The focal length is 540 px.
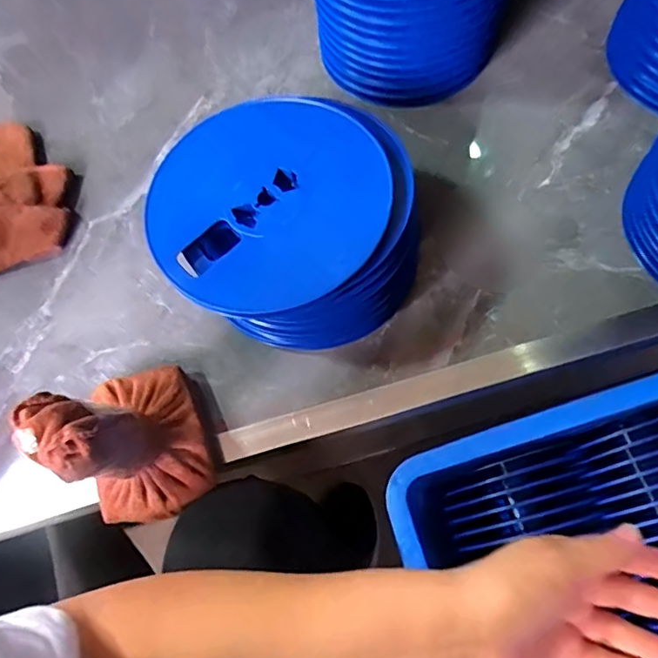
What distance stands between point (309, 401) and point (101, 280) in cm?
23.0

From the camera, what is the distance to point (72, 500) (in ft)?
1.414

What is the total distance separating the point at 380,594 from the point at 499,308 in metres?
0.246

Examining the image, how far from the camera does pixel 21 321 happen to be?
49.3 centimetres

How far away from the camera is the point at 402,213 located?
1.211ft

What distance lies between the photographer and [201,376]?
0.455 metres

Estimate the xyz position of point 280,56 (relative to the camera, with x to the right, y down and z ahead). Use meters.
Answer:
(-0.051, -0.289, 0.570)

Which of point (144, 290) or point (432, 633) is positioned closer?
point (432, 633)

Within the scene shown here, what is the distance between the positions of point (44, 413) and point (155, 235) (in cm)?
13.7

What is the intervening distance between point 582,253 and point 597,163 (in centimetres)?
9.4

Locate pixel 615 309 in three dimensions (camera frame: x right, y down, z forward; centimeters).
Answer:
(22.7, -1.6, 42.8)

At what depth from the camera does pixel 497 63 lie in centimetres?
52.8

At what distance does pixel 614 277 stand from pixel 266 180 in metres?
0.283

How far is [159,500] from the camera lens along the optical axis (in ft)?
1.305

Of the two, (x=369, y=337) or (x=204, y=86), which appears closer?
(x=369, y=337)

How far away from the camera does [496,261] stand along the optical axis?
1.490ft

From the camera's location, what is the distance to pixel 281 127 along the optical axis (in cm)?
39.0

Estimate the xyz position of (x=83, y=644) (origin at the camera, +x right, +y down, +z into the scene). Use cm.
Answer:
(-12.8, 16.4, 28.1)

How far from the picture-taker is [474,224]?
470 millimetres

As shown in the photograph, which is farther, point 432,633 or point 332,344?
point 332,344

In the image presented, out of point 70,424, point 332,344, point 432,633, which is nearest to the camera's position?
point 432,633

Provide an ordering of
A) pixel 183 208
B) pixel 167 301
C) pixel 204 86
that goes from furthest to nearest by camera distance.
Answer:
pixel 204 86 → pixel 167 301 → pixel 183 208

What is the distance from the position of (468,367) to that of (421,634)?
0.206 meters
